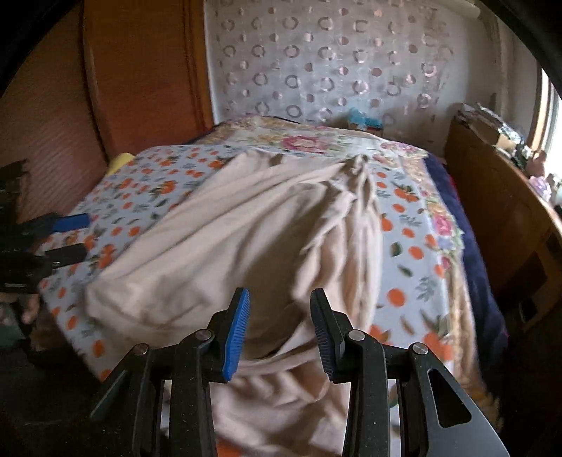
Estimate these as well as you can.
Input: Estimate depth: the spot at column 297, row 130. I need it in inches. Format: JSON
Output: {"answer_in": 47.2}
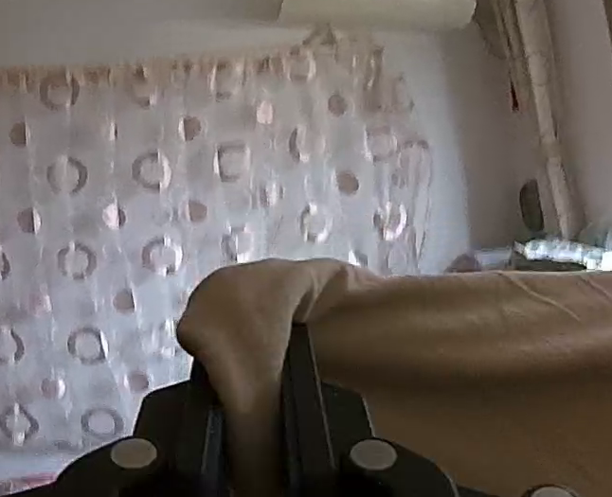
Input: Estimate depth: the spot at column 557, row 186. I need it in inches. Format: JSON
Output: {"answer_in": 86.8}
